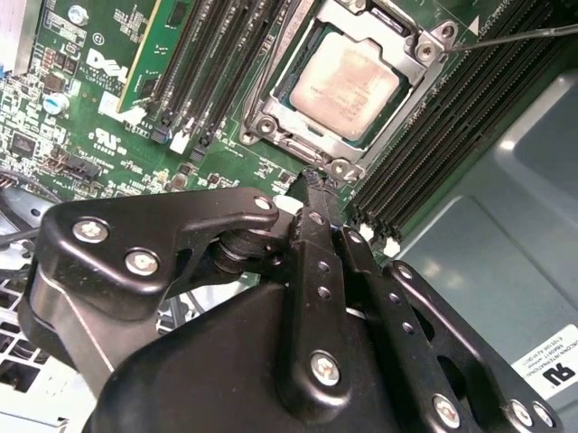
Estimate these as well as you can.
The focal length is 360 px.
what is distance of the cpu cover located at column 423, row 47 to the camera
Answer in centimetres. roughly 16.5 centimetres
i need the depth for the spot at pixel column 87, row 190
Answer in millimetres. roughly 208 millimetres
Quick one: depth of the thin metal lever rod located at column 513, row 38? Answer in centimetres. roughly 13.4 centimetres
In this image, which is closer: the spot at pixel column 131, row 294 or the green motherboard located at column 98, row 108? the spot at pixel column 131, row 294
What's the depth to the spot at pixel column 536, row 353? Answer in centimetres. roughly 13.5 centimetres
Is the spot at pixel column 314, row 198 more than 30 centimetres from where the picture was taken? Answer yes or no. no
